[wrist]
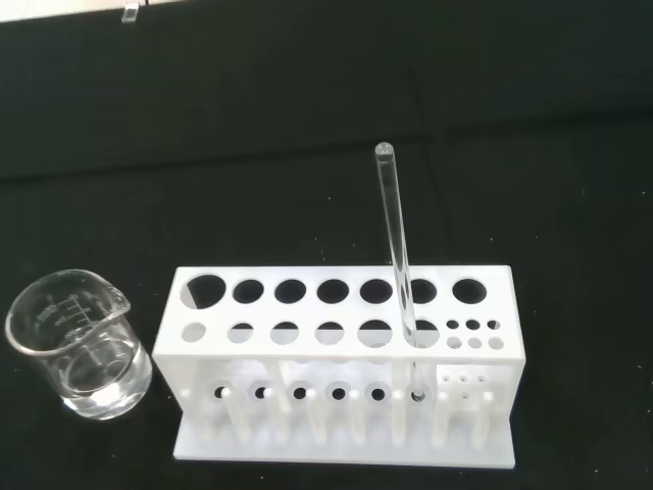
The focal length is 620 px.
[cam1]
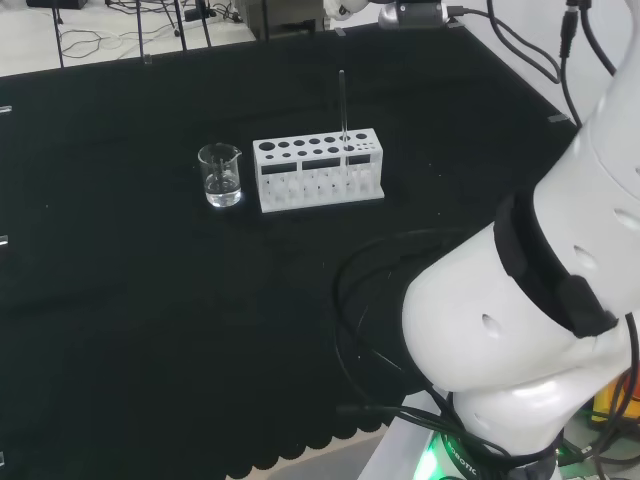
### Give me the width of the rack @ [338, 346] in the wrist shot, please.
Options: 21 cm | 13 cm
13 cm

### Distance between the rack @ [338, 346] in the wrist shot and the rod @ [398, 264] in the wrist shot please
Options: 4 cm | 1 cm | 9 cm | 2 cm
9 cm

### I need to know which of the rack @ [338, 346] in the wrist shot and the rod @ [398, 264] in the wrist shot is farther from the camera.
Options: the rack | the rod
the rack

